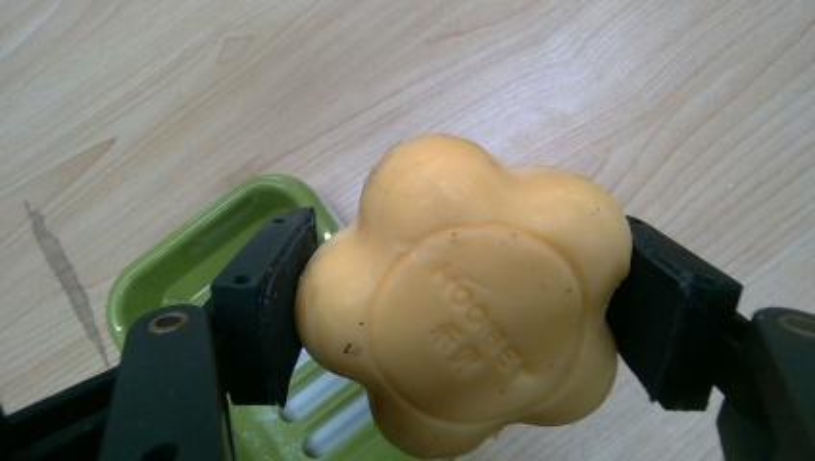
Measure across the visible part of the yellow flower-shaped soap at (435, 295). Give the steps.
Real size ≈ 5.7 cm
Opposite edges: (313, 258), (616, 352)
Apparent size = √((616 - 313)² + (352 - 258)²) = 317 px
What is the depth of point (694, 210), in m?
0.184
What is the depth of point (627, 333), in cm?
7.9
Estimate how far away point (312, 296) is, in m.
0.072
